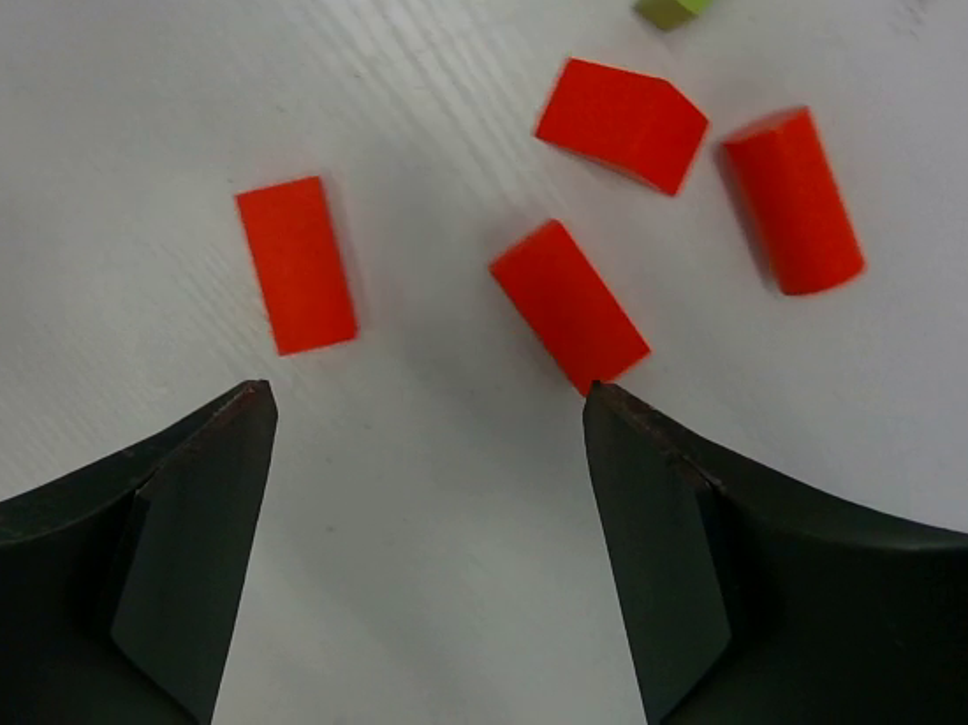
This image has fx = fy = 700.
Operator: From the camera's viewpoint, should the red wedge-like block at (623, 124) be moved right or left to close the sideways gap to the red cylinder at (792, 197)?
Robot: right
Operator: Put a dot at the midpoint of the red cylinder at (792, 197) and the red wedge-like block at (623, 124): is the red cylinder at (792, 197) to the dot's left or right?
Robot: right
